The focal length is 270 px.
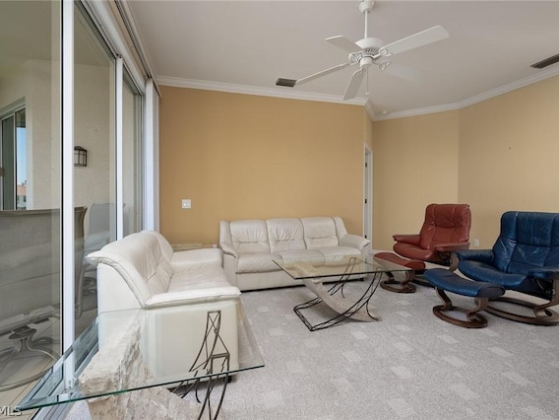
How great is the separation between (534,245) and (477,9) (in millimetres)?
2462

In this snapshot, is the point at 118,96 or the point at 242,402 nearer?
the point at 242,402

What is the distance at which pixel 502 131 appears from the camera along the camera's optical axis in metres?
4.50

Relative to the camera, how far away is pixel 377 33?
288cm

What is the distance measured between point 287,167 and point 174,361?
366 cm

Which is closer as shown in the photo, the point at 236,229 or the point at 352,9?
the point at 352,9

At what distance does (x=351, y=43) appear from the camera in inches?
84.0

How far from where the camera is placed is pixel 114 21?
209cm

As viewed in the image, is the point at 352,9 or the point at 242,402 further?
the point at 352,9

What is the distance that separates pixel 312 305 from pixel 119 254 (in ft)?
6.82

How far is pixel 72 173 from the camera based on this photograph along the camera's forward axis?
158 centimetres

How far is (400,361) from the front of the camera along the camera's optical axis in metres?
2.01

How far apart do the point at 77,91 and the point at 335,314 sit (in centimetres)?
287

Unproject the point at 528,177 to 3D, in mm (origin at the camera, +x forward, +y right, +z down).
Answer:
(4192, 3638, -467)

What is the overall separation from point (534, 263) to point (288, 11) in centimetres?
356

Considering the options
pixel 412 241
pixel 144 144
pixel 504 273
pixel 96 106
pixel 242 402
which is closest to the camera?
pixel 242 402

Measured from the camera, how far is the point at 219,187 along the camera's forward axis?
420 cm

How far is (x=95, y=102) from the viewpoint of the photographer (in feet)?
7.08

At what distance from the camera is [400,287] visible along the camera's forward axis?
12.0 ft

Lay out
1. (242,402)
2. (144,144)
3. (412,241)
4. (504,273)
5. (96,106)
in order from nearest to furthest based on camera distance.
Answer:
(242,402)
(96,106)
(504,273)
(144,144)
(412,241)

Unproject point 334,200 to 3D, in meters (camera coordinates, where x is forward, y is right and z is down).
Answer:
(4.87, 0.95, -0.16)

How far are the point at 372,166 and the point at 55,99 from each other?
5.48 meters

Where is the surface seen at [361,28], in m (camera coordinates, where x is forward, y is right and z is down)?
(2.81, 0.82, -1.83)
